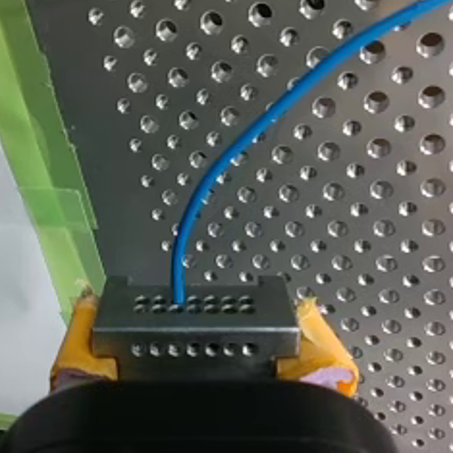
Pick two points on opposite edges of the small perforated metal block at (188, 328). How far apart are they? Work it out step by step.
Physical size ≈ 4.0 cm
Opposite edges: (93, 329), (297, 327)
Apparent size = √((297 − 93)² + (329 − 327)²) = 204 px
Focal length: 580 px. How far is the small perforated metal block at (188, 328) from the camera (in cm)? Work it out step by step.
Distance = focal length × physical size / apparent size = 580 × 4.0 / 204 = 11.4 cm
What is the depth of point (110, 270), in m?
0.339
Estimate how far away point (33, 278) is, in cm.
36.7
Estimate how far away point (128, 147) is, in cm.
28.2
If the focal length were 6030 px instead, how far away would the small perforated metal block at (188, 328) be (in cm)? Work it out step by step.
Distance = focal length × physical size / apparent size = 6030 × 4.0 / 204 = 118.2 cm
